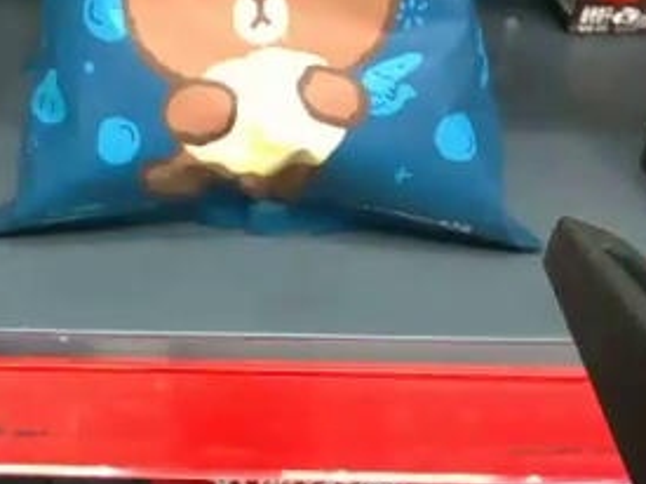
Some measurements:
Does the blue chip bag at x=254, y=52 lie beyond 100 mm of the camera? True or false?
True
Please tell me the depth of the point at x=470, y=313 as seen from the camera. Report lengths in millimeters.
268 mm
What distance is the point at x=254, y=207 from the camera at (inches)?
11.2 in
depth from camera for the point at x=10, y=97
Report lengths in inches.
14.6 in
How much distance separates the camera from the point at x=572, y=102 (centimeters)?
40.5 cm
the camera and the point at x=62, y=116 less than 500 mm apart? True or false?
True
